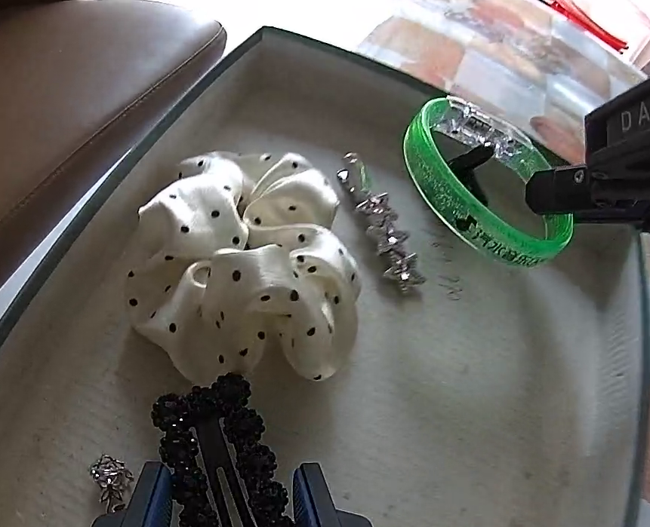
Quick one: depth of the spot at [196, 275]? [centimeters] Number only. 12.8
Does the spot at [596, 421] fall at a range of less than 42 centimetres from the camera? yes
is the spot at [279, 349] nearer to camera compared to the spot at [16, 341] no
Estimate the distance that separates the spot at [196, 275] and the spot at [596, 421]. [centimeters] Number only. 17.4
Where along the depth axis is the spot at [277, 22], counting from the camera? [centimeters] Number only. 134.7
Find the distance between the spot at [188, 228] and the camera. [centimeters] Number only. 13.1
